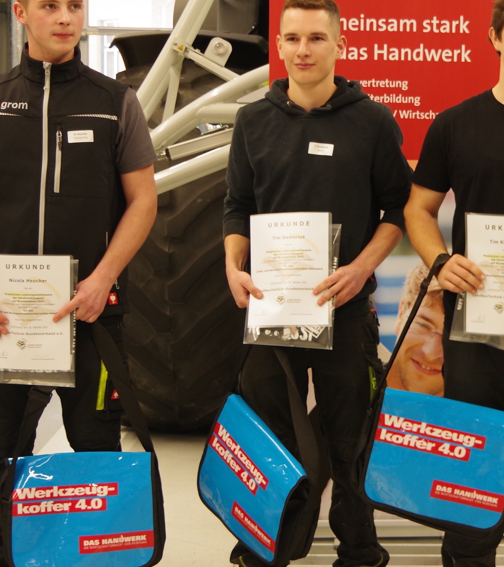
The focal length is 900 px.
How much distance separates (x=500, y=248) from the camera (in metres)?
2.12

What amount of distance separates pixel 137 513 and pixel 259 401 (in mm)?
428

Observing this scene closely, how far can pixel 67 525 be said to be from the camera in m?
2.32

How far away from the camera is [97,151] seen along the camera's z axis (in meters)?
2.36

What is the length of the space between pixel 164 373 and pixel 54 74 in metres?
1.61

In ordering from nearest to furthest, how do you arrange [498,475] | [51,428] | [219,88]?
[498,475]
[219,88]
[51,428]

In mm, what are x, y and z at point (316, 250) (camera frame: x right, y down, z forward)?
(158, -81, 2200)

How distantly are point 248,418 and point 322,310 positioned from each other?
0.36 m

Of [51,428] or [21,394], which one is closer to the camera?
[21,394]

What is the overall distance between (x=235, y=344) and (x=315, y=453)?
1392mm

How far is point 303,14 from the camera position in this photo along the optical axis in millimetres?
2220

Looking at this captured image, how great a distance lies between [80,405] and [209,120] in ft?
3.68

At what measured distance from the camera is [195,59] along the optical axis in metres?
3.15

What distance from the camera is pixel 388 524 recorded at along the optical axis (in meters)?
3.04

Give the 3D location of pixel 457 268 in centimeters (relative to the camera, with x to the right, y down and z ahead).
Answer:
(49, -4, 215)

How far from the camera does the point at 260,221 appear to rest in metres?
2.24

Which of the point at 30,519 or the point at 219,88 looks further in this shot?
the point at 219,88

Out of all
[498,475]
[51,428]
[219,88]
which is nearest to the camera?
[498,475]

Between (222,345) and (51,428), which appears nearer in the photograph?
(222,345)

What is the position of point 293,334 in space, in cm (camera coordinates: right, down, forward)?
(10, 13, 222)

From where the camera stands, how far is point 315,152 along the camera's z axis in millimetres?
2254

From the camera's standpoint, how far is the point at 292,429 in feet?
7.93

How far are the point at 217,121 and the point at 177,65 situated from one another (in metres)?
0.30
